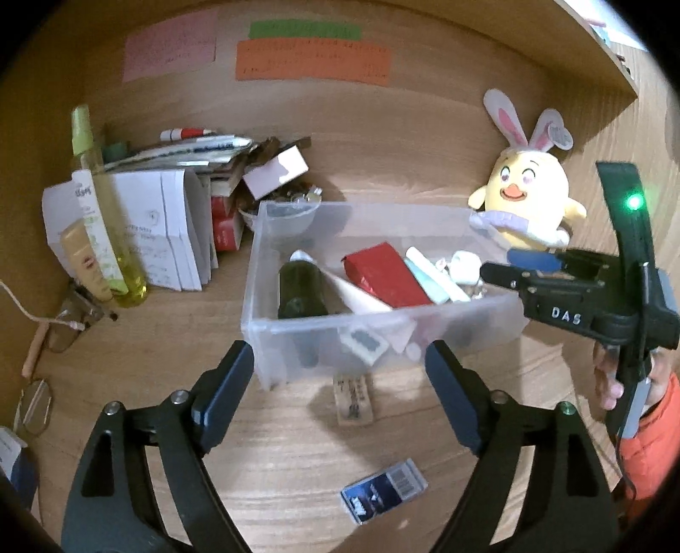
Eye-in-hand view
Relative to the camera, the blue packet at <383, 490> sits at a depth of 120 mm.
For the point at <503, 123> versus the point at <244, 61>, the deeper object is the point at <503, 123>.
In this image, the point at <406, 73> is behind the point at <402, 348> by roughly 108 mm.
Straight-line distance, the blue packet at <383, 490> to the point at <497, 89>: 529 mm.
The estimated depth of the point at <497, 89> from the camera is 293 mm.
